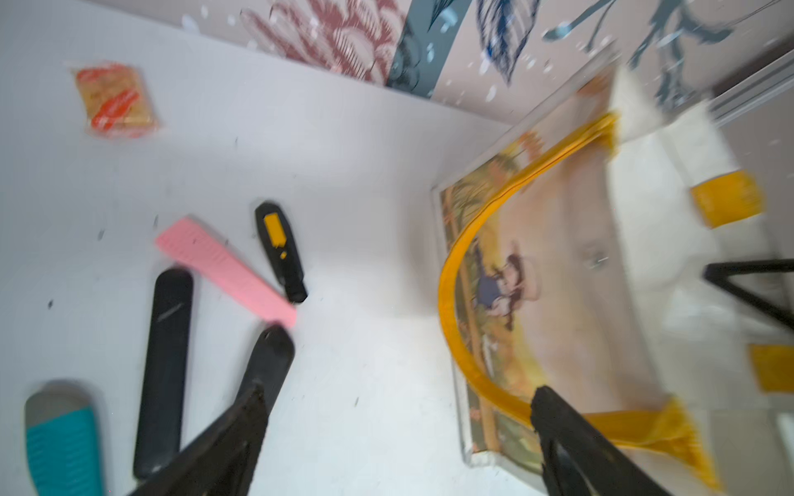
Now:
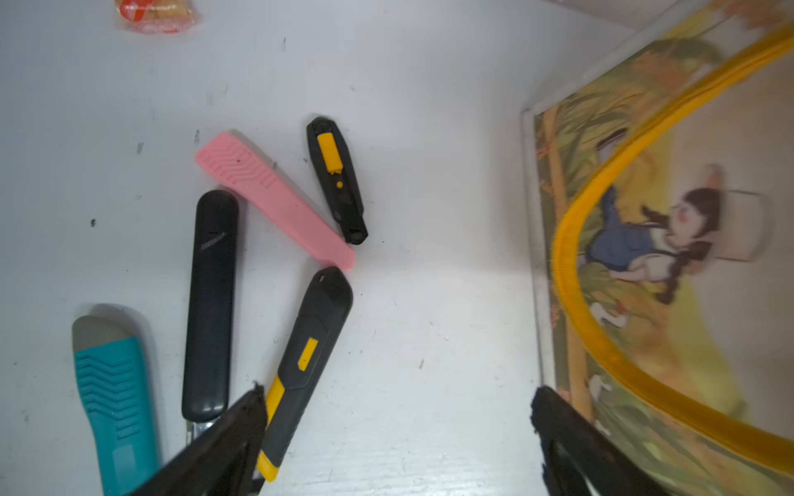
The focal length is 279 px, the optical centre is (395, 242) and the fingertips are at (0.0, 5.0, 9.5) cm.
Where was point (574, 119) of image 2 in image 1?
[460, 198]
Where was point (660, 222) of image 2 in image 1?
[500, 275]
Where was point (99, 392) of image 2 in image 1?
[50, 464]
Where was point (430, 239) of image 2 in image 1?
[360, 294]
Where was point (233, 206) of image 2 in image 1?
[188, 280]
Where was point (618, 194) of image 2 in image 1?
[482, 255]
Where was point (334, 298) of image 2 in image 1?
[278, 352]
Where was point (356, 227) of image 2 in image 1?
[298, 289]
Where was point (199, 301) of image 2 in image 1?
[154, 365]
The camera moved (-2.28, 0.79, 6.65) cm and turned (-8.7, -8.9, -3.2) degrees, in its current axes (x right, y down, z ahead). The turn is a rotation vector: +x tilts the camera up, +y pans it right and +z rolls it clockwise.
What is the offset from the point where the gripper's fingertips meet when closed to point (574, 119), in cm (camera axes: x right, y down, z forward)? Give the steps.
Same point in image 1: (460, 198)
Lens distortion: small
With the camera's turn undone = (460, 198) rotated by (8.7, 8.9, 3.2) degrees = (515, 155)
Parallax in x = 515 - 574 = -59 px
Pixels from centre = 515 - 395 = 120 px
Depth = (focal length * move right - pixels from centre * move ahead) / parallax = (279 * (-2.28) - 120 * 6.65) / (-59) = (-636.12 - 798) / (-59) = -1434.12 / (-59) = 24.3 cm
Right of the camera ≈ 15.7 cm
Down from the camera ≈ -10.0 cm
Offset = (right, down, depth) - fingertips = (15.7, -10.0, 24.3) - (0.0, 5.0, 9.5) = (15.7, -15.0, 14.8) cm
Between the fingers? no
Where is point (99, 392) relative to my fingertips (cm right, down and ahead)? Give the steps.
Same point in image 1: (50, 464)
Lens distortion: small
With the camera's turn undone = (50, 464) rotated by (8.7, 8.9, 3.2) degrees = (157, 363)
Parallax in x = 157 - 99 = 58 px
Pixels from centre = 157 - 395 = -238 px
Depth = (focal length * move right - pixels from centre * move ahead) / parallax = (279 * (-2.28) - (-238) * 6.65) / 58 = (-636.12 - (-1582.7)) / 58 = 946.58 / 58 = 16.3 cm
Right of the camera ≈ -17.3 cm
Down from the camera ≈ 8.2 cm
Offset = (right, down, depth) - fingertips = (-17.3, 8.2, 16.3) - (0.0, 5.0, 9.5) = (-17.3, 3.2, 6.8) cm
Between the fingers? no
